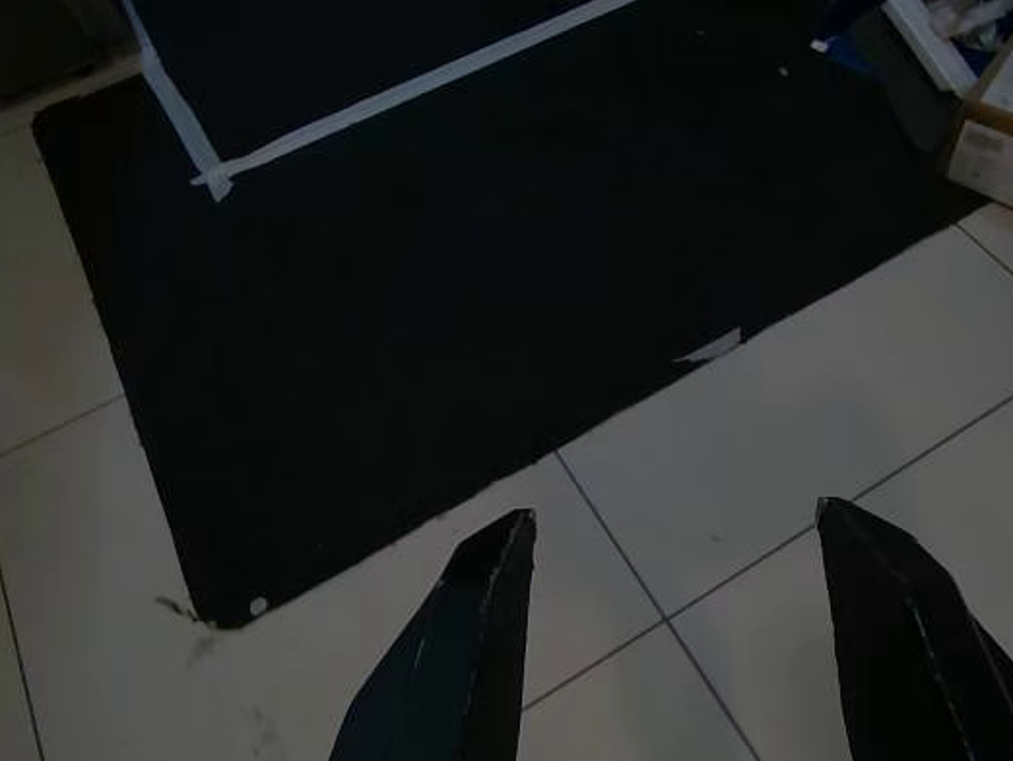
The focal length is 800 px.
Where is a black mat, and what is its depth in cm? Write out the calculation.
Location: (435, 280)
Edge pixels: (118, 374), (888, 112)
Span in pixels = √((888 − 118)² + (374 − 112)²) = 813 px
Physical span ≈ 100.9 cm
Distance = focal length × physical span ÷ span in pixels = 800 × 100.9 ÷ 813 = 99.3 cm
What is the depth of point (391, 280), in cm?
96.6
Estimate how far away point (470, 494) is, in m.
0.830
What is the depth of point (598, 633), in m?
0.754
